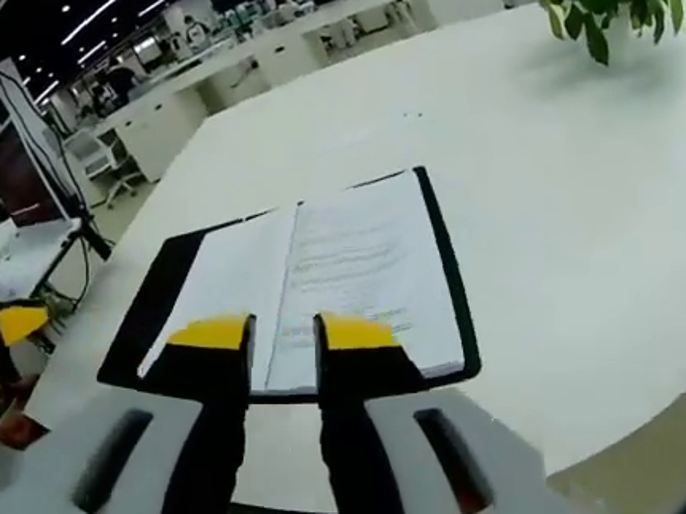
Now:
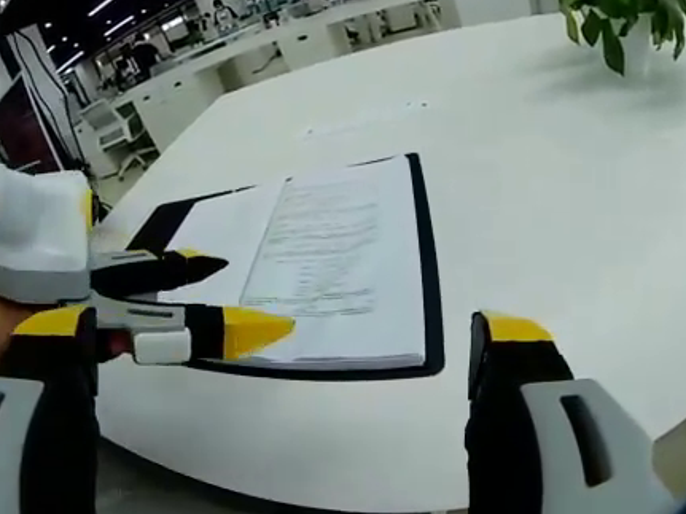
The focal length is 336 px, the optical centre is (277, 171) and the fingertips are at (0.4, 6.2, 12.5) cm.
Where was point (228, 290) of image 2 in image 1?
[263, 323]
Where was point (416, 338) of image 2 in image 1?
[453, 347]
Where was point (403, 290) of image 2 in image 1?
[434, 305]
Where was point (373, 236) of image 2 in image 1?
[396, 255]
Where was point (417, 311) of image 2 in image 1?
[451, 322]
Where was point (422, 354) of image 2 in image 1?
[461, 360]
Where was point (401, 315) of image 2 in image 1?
[437, 329]
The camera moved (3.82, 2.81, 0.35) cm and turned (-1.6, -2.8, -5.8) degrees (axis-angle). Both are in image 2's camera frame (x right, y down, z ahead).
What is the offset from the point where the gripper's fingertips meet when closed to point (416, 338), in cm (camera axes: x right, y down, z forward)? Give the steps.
Same point in image 1: (453, 347)
Lens distortion: too large to triangulate
Depth ≈ 22.3 cm
Right of the camera ≈ 10.8 cm
Down from the camera ≈ 13.0 cm
Offset = (right, down, depth) - fingertips = (10.8, 13.0, 22.3) - (0.4, 6.2, 12.5) = (10.4, 6.8, 9.8) cm
Would the fingertips close on that exact spot? no
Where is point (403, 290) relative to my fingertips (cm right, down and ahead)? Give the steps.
Same point in image 1: (434, 305)
Lens distortion: too large to triangulate
Depth ≈ 26.7 cm
Right of the camera ≈ 11.0 cm
Down from the camera ≈ 10.4 cm
Offset = (right, down, depth) - fingertips = (11.0, 10.4, 26.7) - (0.4, 6.2, 12.5) = (10.6, 4.2, 14.2) cm
Would the fingertips close on that exact spot? no
